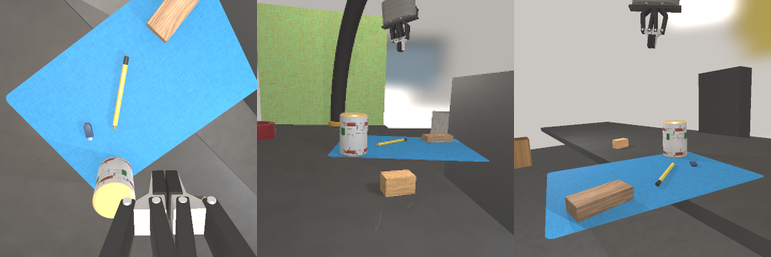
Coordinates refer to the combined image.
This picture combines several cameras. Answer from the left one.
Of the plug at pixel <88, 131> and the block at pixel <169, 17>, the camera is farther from the plug.
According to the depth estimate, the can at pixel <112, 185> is 349 mm from the camera.
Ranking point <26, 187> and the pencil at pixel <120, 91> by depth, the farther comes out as point <26, 187>.
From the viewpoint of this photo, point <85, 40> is 381 mm away.
